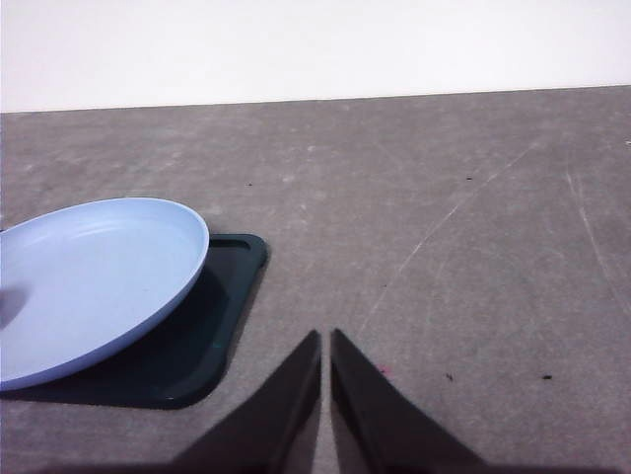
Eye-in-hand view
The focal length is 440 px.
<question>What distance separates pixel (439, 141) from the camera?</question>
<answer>53.1 cm</answer>
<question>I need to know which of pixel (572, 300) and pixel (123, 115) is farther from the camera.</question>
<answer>pixel (123, 115)</answer>
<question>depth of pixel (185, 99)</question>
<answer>70.8 cm</answer>
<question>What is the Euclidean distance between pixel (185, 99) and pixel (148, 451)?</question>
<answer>59.5 cm</answer>
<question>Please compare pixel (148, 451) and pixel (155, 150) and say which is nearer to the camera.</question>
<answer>pixel (148, 451)</answer>
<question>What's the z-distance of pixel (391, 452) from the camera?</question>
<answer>6.8 cm</answer>
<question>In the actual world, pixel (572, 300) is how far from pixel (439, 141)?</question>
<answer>28.3 cm</answer>
